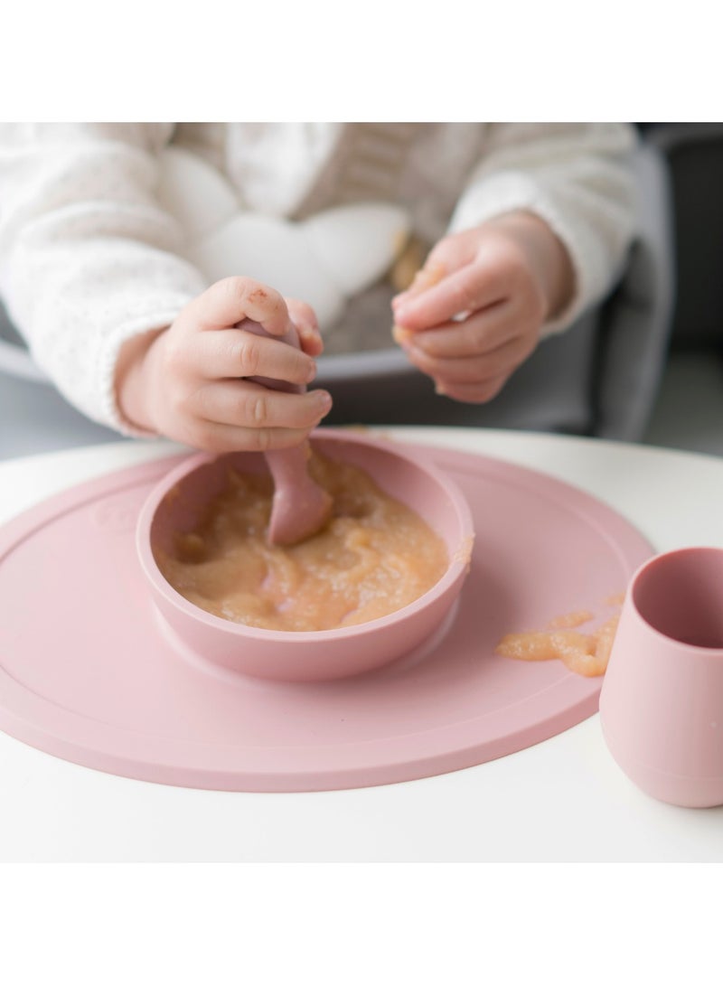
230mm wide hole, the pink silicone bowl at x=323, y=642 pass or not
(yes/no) yes
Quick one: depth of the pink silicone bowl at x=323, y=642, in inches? roughly 19.9in
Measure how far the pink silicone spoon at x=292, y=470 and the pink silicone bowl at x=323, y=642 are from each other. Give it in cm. roughly 9.8cm
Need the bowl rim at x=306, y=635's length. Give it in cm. roughly 11.9cm
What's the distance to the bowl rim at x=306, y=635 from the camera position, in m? roughly 0.507m
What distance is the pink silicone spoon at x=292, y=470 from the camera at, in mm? roughly 582mm
